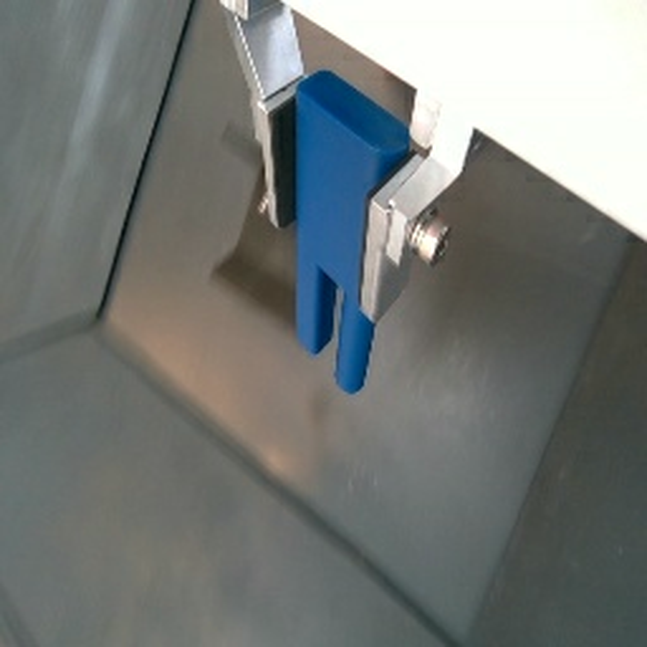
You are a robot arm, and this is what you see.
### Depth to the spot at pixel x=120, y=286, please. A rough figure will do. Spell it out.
fifty centimetres

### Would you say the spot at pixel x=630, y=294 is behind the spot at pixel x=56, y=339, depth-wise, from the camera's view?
no

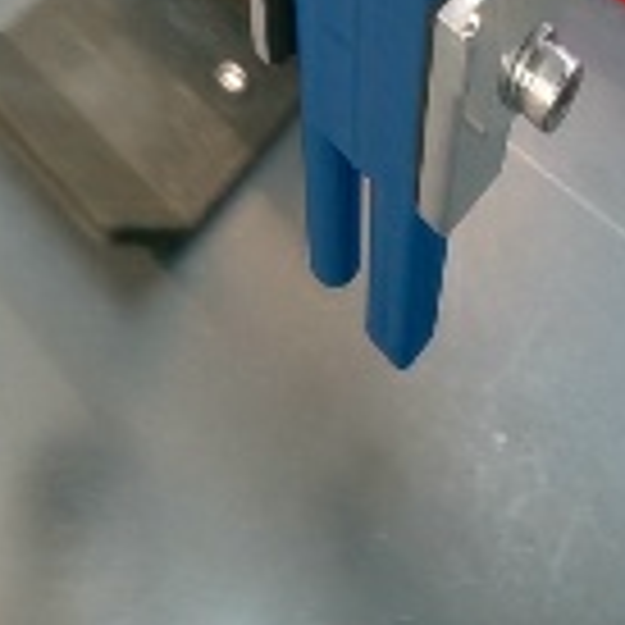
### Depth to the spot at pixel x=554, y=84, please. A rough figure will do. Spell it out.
ten centimetres

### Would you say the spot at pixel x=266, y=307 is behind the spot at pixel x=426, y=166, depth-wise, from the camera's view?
yes

